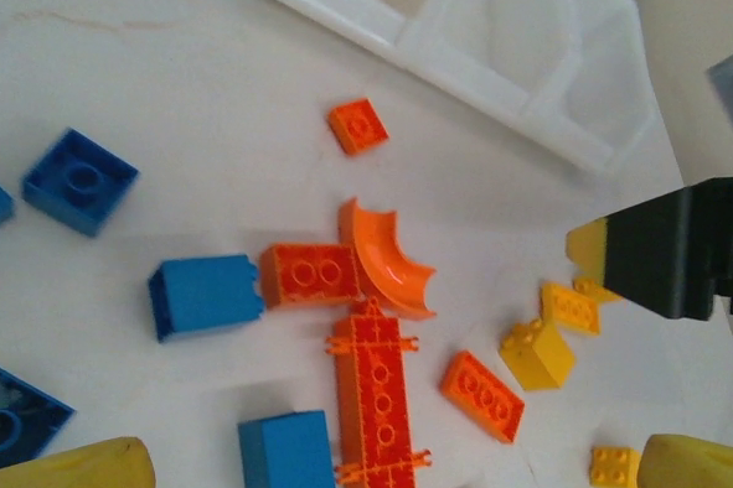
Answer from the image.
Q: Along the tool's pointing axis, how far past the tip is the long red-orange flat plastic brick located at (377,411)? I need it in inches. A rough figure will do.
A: 5 in
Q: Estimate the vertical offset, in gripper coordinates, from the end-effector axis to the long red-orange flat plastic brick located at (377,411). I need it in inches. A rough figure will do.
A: 4 in down
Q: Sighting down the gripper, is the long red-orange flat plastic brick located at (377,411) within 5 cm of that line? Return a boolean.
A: False
